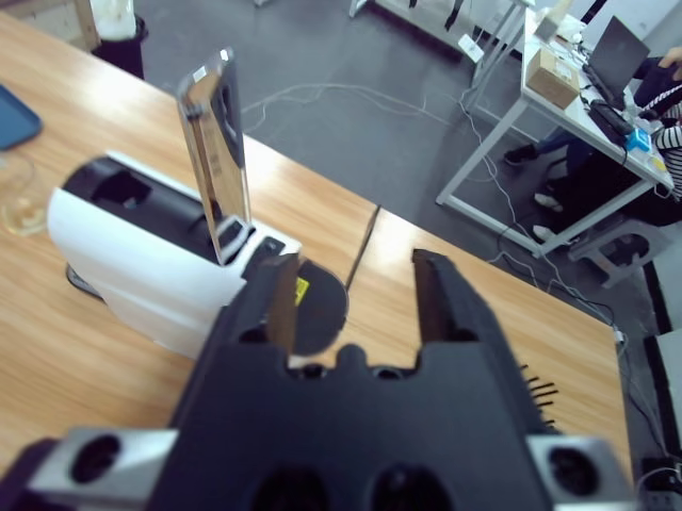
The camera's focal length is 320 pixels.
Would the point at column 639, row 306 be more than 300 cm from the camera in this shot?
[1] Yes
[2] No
[2]
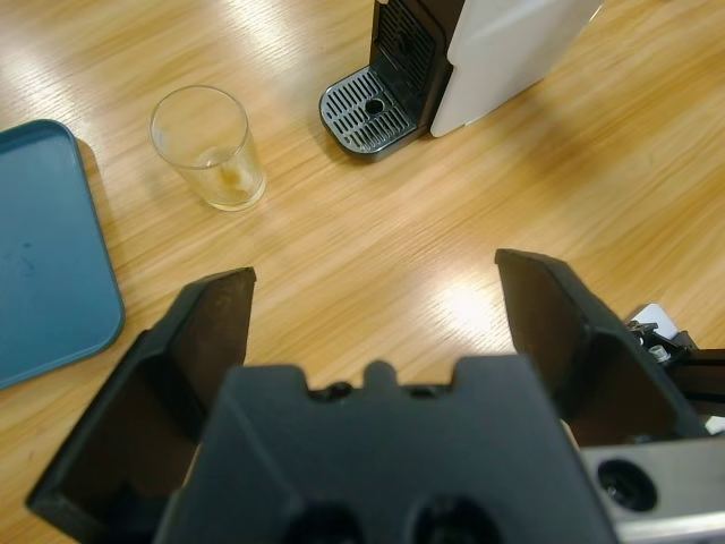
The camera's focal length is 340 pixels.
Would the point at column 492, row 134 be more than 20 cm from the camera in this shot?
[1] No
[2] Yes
[2]
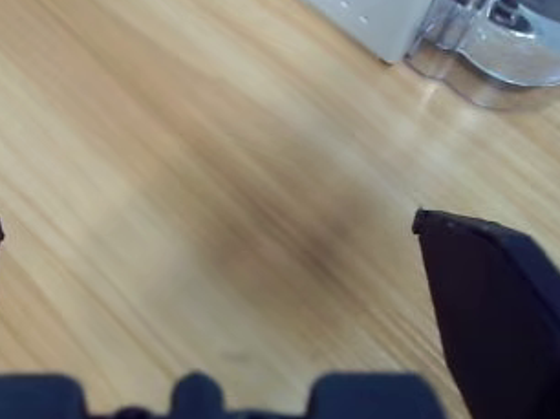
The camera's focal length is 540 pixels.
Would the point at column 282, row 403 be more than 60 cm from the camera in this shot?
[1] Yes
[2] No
[2]
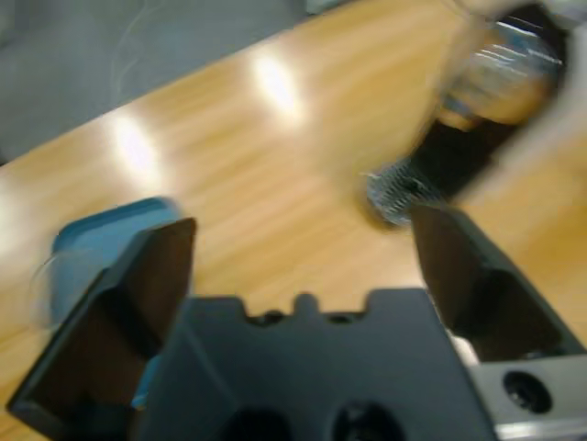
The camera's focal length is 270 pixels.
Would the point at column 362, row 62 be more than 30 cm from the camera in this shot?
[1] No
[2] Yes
[2]
